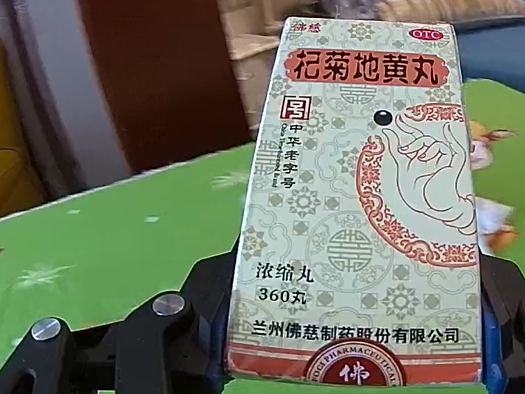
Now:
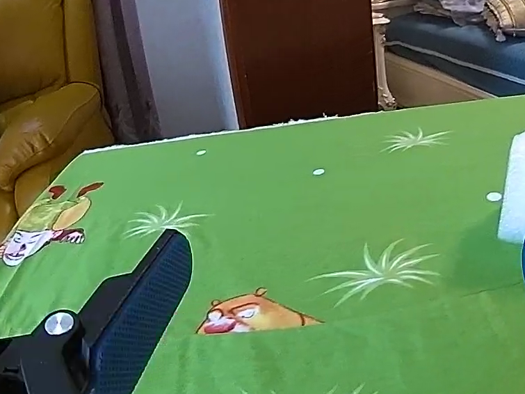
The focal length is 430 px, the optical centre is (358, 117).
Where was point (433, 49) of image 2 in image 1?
hidden
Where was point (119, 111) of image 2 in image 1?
[46, 169]
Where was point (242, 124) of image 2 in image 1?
[132, 173]
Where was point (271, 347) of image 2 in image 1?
hidden
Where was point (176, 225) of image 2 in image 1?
[47, 278]
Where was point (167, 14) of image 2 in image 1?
[73, 71]
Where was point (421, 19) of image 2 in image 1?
hidden
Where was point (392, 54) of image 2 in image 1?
hidden
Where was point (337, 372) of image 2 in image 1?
hidden
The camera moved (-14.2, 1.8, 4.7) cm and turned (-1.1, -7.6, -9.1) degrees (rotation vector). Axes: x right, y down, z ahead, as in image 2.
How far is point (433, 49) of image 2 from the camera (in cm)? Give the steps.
In image 1: hidden, so can't triangulate
Depth ≈ 169.9 cm
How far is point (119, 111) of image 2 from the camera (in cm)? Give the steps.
In image 1: (46, 169)
Lens distortion: too large to triangulate
Depth ≈ 155.3 cm
